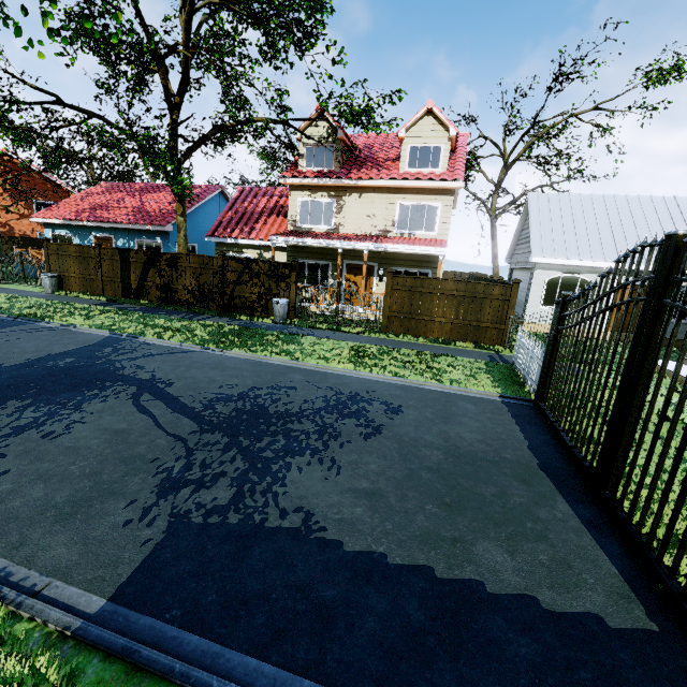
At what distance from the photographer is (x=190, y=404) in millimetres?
6551

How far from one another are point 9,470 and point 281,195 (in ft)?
64.7

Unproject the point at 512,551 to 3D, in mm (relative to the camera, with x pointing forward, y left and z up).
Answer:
(3713, -1827, -2245)

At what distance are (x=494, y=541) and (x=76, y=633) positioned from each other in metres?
3.89

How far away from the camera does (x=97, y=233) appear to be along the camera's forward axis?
21.9 meters

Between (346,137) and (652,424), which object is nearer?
(652,424)

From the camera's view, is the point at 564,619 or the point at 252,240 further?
the point at 252,240

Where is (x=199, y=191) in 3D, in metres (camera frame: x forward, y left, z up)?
(23.22, 9.76, 10.27)

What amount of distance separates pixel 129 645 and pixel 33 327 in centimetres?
1228

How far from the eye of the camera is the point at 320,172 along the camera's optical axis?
1652 cm

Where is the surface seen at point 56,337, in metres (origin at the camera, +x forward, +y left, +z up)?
(10.19, 8.52, 0.18)

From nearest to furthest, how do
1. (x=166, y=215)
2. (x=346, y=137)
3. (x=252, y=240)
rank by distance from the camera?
(x=346, y=137) < (x=252, y=240) < (x=166, y=215)

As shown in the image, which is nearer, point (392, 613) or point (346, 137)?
point (392, 613)

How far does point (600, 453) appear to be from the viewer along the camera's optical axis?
4906mm

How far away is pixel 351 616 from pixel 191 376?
642 centimetres

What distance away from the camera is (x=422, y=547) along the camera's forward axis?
12.0 ft

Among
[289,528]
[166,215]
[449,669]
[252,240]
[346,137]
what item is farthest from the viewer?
[166,215]

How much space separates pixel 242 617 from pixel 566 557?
3.34 metres

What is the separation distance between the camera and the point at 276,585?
3127mm

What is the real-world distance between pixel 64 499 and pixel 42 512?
0.73 feet

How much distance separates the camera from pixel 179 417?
19.8 ft

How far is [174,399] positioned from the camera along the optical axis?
21.9 feet

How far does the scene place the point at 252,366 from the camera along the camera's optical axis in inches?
355
